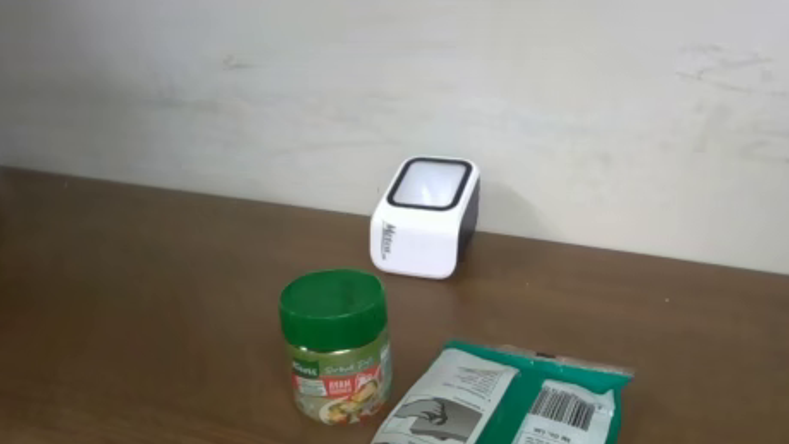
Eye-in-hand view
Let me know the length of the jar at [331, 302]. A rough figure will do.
~4 in.
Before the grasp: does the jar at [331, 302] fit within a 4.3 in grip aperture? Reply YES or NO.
YES.
